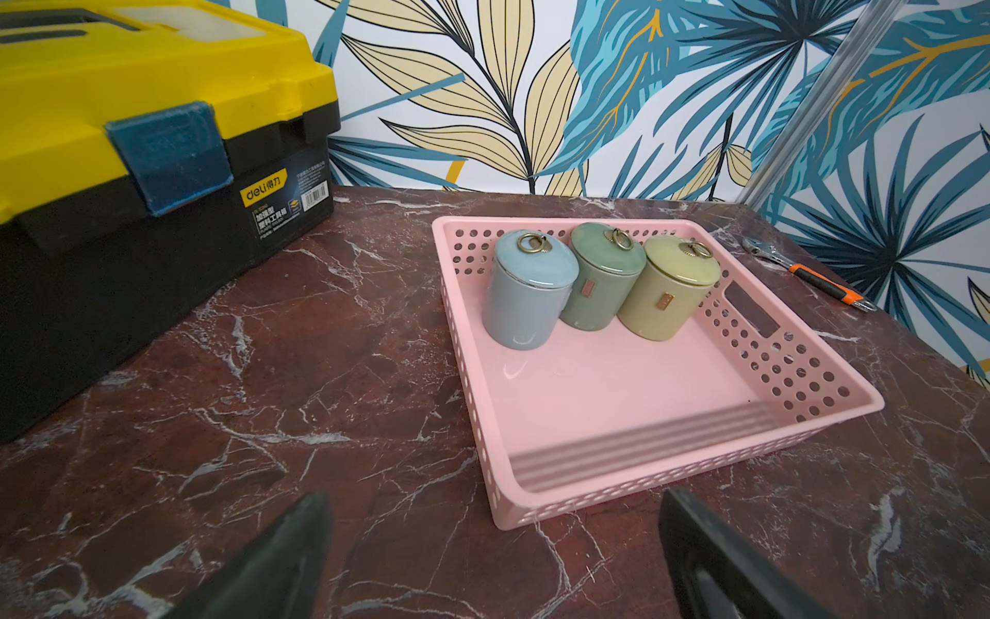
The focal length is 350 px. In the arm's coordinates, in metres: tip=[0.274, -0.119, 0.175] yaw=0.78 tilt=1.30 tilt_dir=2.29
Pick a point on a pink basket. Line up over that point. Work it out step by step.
Pink basket: pixel (606, 413)
Going straight down, the gripper lands at: (433, 615)
Error right in the image ≈ 0.143 m
Error up in the image ≈ 0.139 m
Image right, in the arm's axes = (cos(yaw), sin(yaw)) = (cos(0.78), sin(0.78)) = (0.711, 0.703)
Image up, in the arm's axes = (-sin(yaw), cos(yaw)) = (-0.703, 0.711)
Move = error right × image right + error up × image up = 0.143 × (0.711, 0.703) + 0.139 × (-0.703, 0.711) = (0.004, 0.199) m
Goal = tip + move = (0.274, -0.119) + (0.004, 0.199) = (0.278, 0.080) m
Length of the move = √(0.004² + 0.199²) = 0.199 m
Lined up to begin with (within 0.02 m)? 0.199 ≥ 0.02, so no
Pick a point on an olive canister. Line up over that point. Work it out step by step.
Olive canister: pixel (682, 272)
Going straight down, the gripper lands at: (433, 615)
Error right in the image ≈ 0.208 m
Error up in the image ≈ 0.240 m
Image right, in the arm's axes = (cos(yaw), sin(yaw)) = (cos(0.78), sin(0.78)) = (0.711, 0.703)
Image up, in the arm's axes = (-sin(yaw), cos(yaw)) = (-0.703, 0.711)
Move = error right × image right + error up × image up = 0.208 × (0.711, 0.703) + 0.240 × (-0.703, 0.711) = (-0.021, 0.317) m
Goal = tip + move = (0.274, -0.119) + (-0.021, 0.317) = (0.253, 0.198) m
Length of the move = √((-0.021)² + 0.317²) = 0.318 m
Lined up to begin with (within 0.02 m)? 0.318 ≥ 0.02, so no
